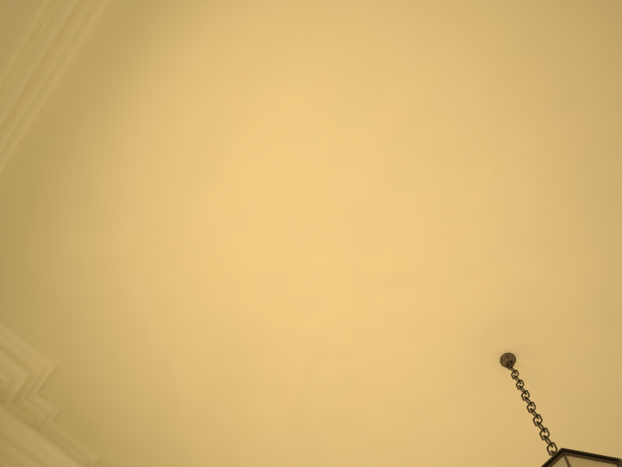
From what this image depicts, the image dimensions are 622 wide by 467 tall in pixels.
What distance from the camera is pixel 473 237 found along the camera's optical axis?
4901 millimetres

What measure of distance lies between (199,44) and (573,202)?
247cm

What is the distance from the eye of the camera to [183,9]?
4846 mm

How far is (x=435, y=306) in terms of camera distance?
499 centimetres

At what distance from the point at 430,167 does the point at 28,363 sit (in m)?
3.01

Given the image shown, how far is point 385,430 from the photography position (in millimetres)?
5156

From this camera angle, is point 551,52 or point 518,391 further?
point 518,391

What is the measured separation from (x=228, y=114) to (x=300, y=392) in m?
1.88

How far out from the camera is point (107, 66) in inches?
194

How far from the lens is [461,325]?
500 centimetres

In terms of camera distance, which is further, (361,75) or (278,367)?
(278,367)

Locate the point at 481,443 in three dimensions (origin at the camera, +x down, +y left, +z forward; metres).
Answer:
(1.44, -1.20, 5.11)

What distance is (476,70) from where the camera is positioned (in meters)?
4.75

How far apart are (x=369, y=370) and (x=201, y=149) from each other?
181 cm

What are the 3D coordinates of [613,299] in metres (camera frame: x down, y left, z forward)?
(0.42, -1.95, 4.89)

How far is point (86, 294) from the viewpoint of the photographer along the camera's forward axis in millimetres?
5184

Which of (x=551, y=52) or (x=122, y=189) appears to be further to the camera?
(x=122, y=189)

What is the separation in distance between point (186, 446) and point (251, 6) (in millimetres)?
2927

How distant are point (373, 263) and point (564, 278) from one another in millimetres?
1221

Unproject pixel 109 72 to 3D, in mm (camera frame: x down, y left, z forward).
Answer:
(-967, 1242, 4939)

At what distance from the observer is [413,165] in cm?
487
